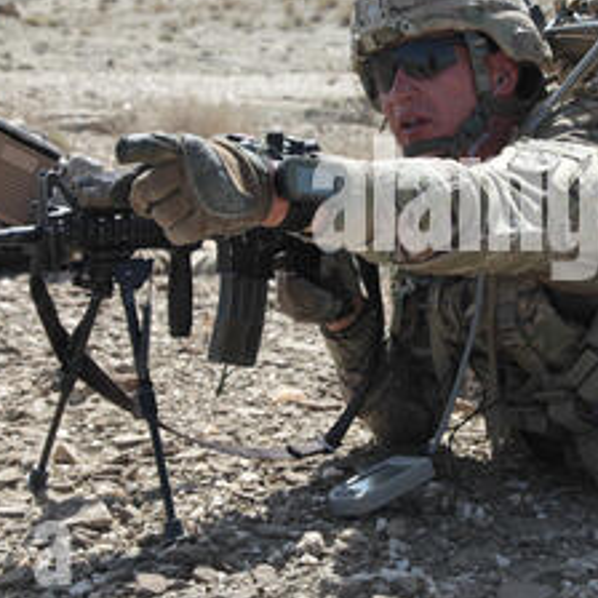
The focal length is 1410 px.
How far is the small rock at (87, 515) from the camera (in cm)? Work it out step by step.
Opposite edges: (62, 522), (113, 522)
Actual size ≈ 12.7 cm
Apparent size = 113 - 62 = 51 px
Depth = focal length · actual size / apparent size = 1410 · 12.7 / 51 = 351.1 cm
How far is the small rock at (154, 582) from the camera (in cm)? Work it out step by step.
Opposite edges: (134, 577), (175, 584)
Actual size ≈ 9.2 cm
Apparent size = √((175 - 134)² + (584 - 577)²) = 42 px
Depth = focal length · actual size / apparent size = 1410 · 9.2 / 42 = 308.9 cm
